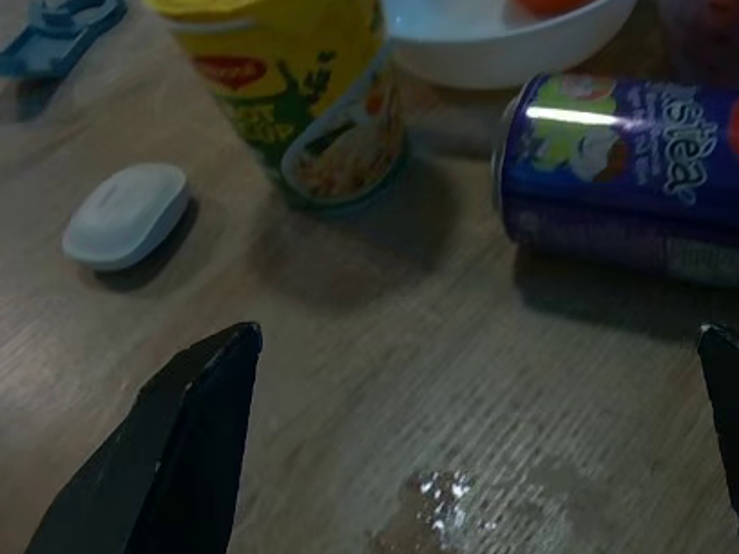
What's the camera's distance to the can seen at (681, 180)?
About 222 millimeters from the camera.
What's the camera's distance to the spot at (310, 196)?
About 325 millimeters from the camera.
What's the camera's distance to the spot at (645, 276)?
About 257 millimeters from the camera.
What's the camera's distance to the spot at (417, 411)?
About 249 millimeters from the camera.
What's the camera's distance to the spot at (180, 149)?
About 396 millimeters from the camera.
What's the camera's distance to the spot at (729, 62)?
About 284 millimeters from the camera.
